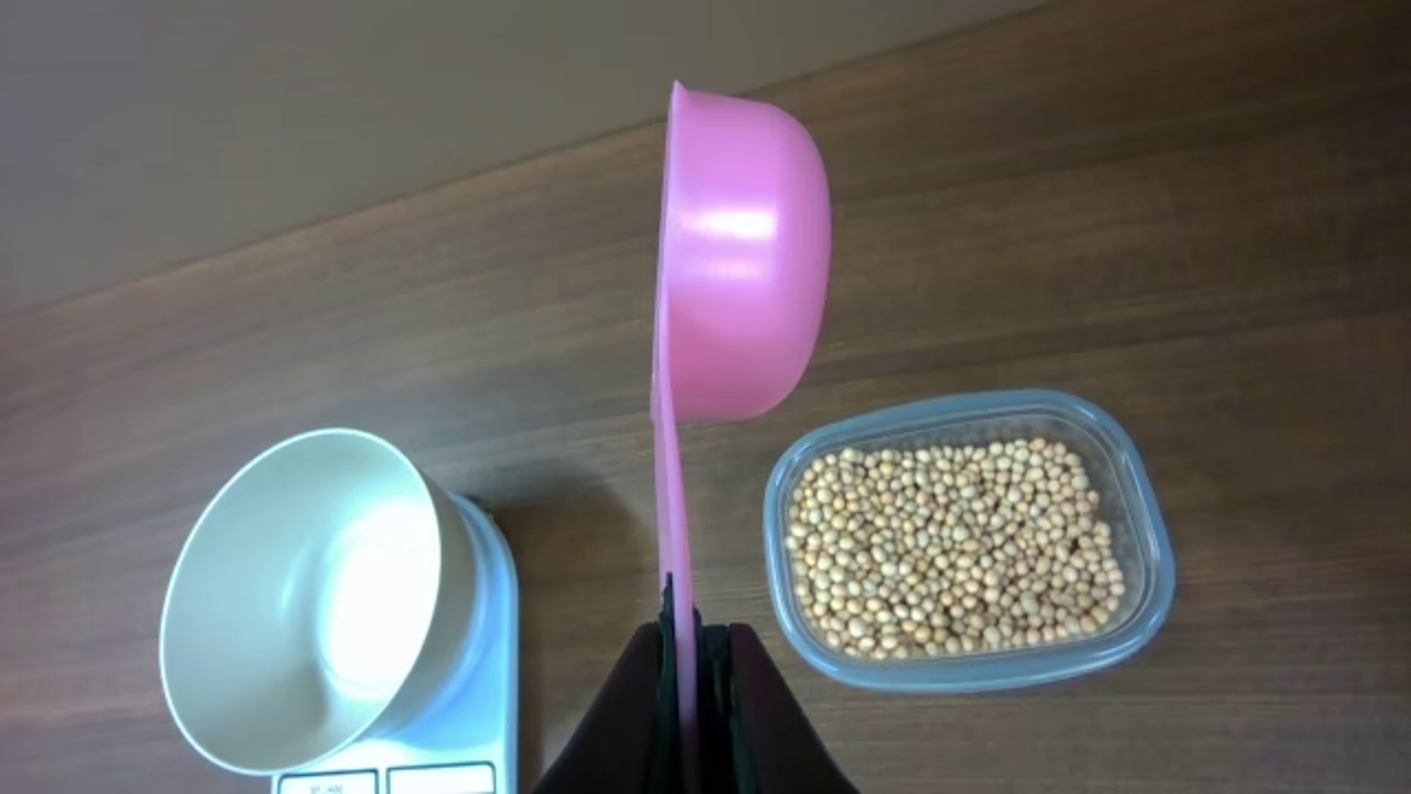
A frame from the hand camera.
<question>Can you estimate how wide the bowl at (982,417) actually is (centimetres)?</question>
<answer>16.0 centimetres or so.</answer>
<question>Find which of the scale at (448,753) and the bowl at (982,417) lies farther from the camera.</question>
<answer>I think the scale.</answer>
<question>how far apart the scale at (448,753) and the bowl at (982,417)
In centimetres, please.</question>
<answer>They're about 32.6 centimetres apart.</answer>
